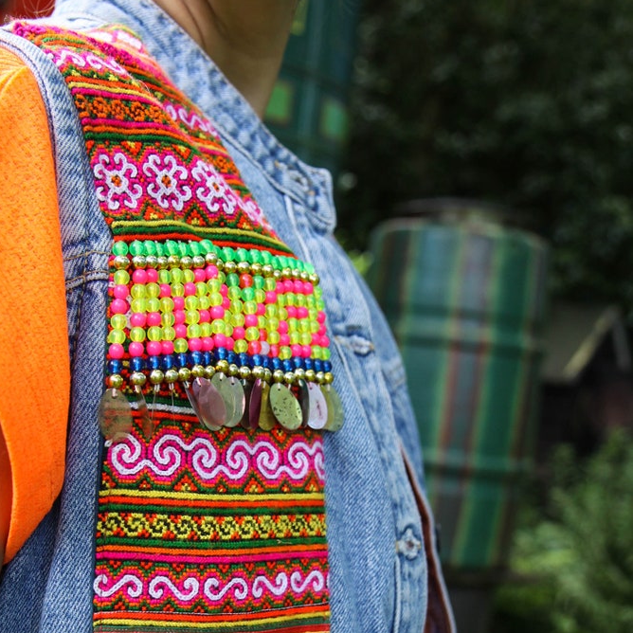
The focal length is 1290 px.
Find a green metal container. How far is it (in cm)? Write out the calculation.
Location: (467, 360)
Endpoints: (450, 204), (484, 569)
Apparent span = √((484 − 450)² + (569 − 204)²) = 367 px
Actual span ≈ 85.5 cm
Depth = focal length × actual span ÷ apparent span = 1290 × 85.5 ÷ 367 = 300.5 cm
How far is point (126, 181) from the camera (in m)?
1.11
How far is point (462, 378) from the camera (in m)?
2.99
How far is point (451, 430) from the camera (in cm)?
298.0
